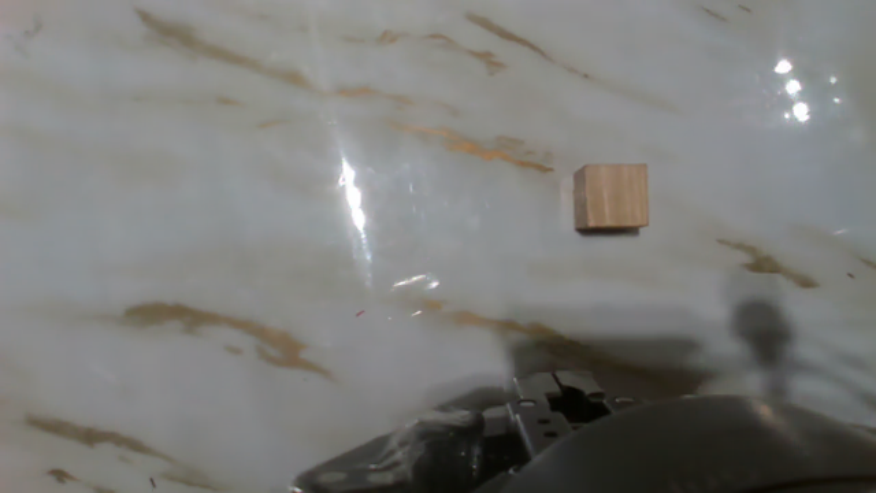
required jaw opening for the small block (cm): 3.5
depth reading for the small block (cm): 29.5
